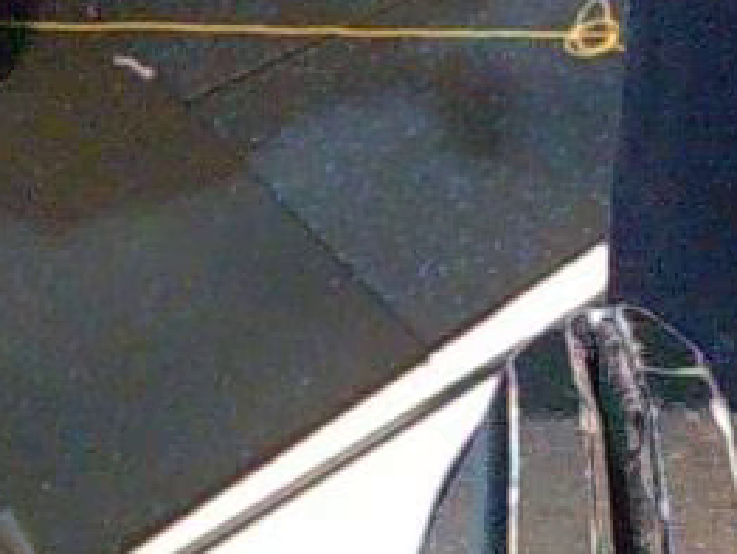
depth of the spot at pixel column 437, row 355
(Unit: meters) It's 1.039 m away.
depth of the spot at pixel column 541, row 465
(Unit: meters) It's 0.084 m away.
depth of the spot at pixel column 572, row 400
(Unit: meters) It's 0.090 m away.
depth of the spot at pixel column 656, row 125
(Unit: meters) It's 0.521 m away.
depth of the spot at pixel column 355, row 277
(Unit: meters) It's 1.102 m away.
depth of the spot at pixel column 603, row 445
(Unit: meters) It's 0.087 m away.
